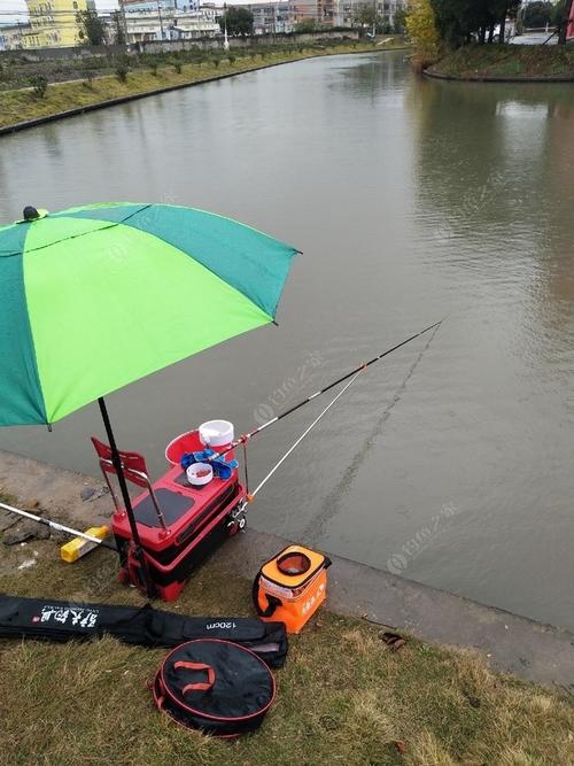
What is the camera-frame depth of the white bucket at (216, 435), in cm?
317.4
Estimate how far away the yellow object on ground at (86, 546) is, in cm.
308.6
